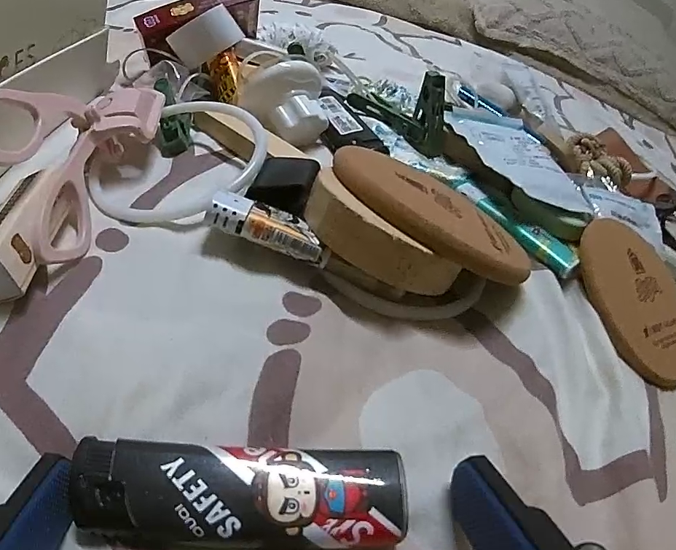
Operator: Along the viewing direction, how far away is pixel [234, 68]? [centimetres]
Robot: Estimated at 25.2 cm.
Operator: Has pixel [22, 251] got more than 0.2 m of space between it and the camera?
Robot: No.
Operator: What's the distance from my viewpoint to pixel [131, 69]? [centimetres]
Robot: Around 30.2 cm.
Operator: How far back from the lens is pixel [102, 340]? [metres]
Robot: I'd say 0.121 m.
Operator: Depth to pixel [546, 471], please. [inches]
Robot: That's 4.8 in.
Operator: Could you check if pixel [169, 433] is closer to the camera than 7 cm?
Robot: No.
